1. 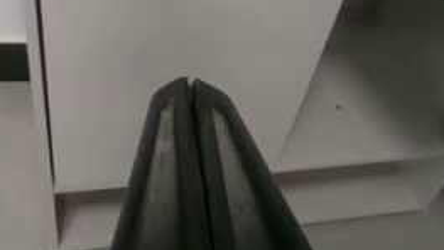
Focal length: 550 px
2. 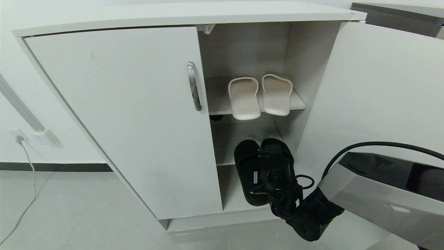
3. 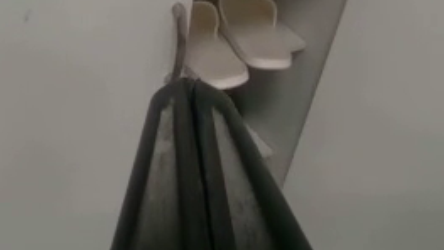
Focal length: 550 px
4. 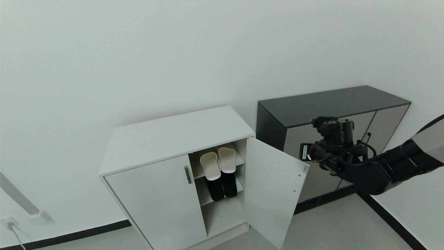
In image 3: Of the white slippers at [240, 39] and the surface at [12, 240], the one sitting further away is the white slippers at [240, 39].
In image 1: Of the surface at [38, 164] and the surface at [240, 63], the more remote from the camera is the surface at [38, 164].
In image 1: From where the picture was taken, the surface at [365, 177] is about 63.7 centimetres away.
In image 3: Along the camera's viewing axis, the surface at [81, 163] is 45.5 centimetres out.
